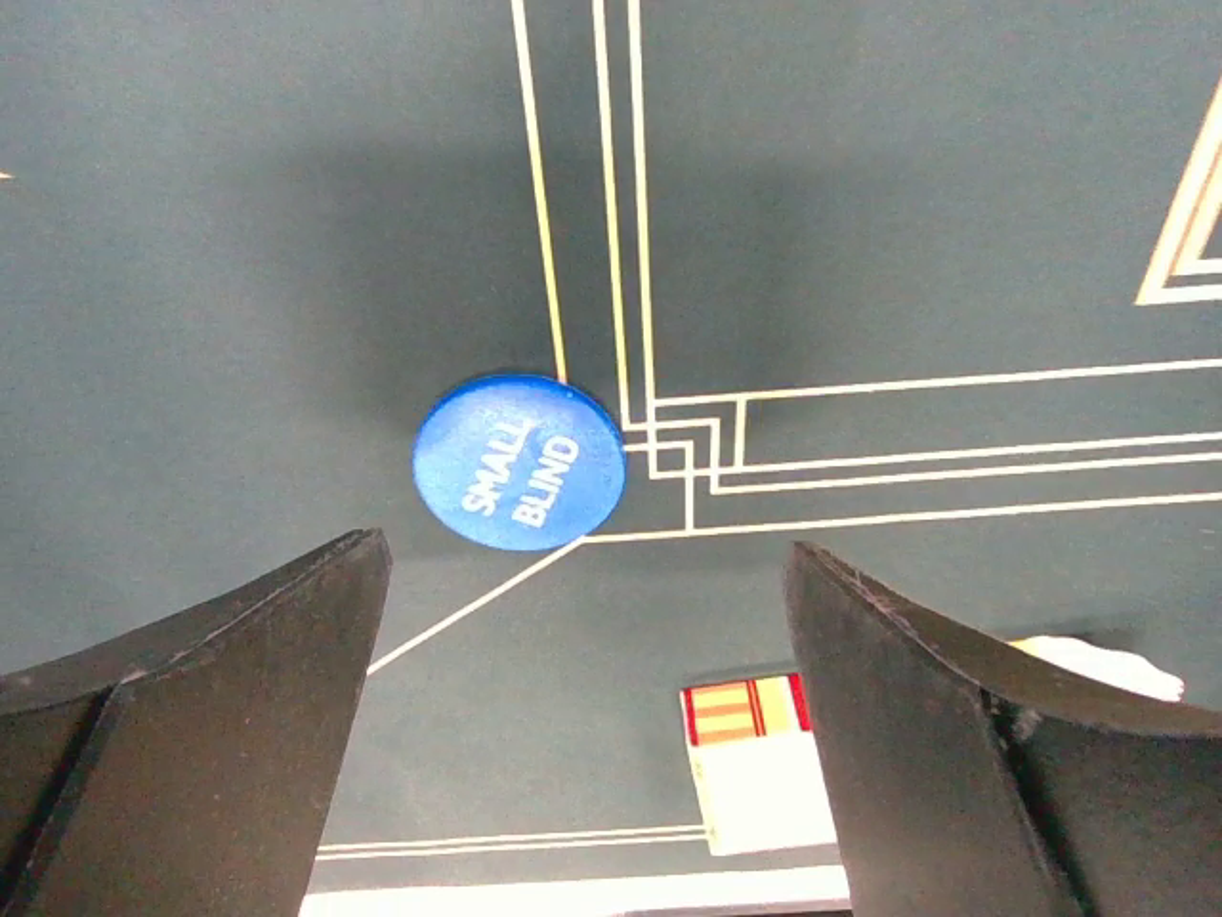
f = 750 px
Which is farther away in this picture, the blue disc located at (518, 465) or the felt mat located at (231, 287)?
The blue disc.
